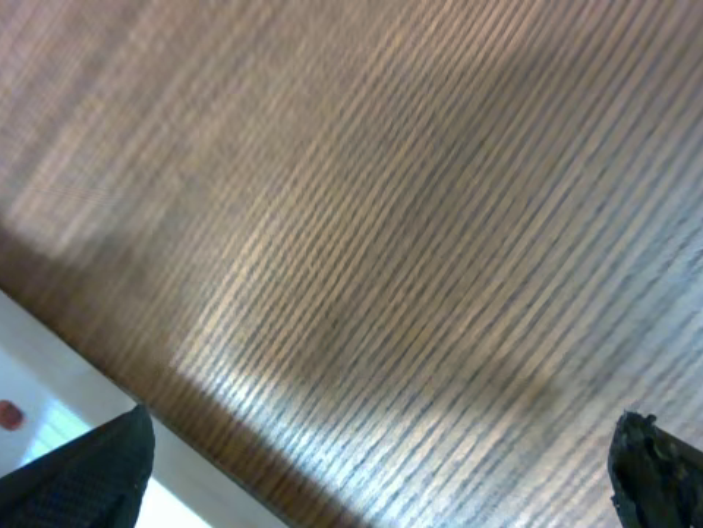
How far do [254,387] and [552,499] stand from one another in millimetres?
77

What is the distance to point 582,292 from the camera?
0.106m

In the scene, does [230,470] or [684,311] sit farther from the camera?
[230,470]

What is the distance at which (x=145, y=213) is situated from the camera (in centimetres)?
12.5

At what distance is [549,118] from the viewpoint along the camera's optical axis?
0.105 metres

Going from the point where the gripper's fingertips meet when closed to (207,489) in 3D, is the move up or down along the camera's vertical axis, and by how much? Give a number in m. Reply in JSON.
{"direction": "down", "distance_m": 0.018}

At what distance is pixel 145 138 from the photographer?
12.4 centimetres

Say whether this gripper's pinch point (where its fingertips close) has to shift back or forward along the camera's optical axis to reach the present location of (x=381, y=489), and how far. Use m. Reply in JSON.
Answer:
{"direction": "forward", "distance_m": 0.021}

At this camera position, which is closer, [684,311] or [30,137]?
[684,311]

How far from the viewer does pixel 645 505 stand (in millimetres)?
80

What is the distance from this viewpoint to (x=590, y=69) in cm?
10.3

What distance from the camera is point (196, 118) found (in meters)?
0.122

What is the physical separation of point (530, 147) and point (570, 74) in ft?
0.061

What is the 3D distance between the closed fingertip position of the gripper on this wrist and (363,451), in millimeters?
25

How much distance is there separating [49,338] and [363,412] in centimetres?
8.3

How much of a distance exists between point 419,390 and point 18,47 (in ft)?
0.449

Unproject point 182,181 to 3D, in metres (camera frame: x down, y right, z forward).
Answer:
(-0.021, -0.043, 0.123)

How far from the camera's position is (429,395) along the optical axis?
0.113 metres

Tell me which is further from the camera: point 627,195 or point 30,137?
point 30,137

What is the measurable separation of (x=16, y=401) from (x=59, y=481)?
0.051 meters

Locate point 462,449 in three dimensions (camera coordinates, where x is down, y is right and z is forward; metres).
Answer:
(0.044, 0.027, 0.112)

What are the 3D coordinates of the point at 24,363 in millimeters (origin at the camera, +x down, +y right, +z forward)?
(23, -75, 113)

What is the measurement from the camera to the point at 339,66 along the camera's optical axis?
0.114 meters

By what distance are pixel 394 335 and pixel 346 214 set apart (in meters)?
0.031

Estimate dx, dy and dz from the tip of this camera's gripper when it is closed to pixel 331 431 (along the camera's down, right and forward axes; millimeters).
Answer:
(7, -11, 23)
